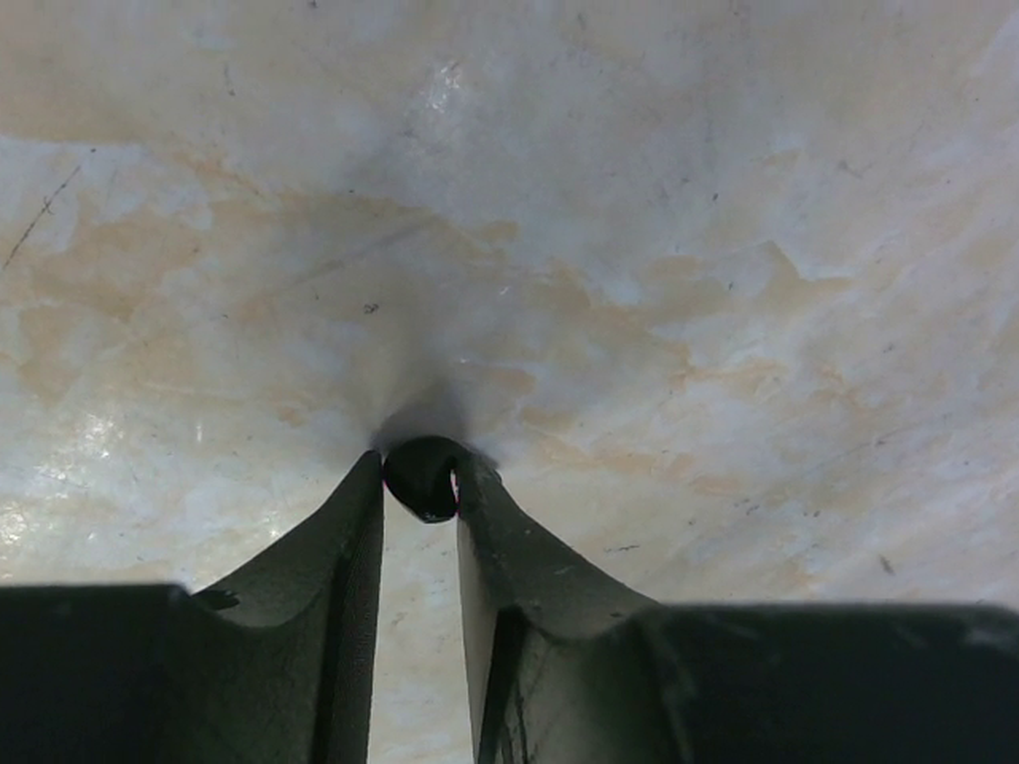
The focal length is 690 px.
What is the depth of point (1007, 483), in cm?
23.0
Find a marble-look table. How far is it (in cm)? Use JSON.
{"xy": [132, 287], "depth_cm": 11.1}
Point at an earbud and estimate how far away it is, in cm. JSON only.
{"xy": [422, 481], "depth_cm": 14.9}
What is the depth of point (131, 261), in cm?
10.8
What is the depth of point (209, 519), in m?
0.153
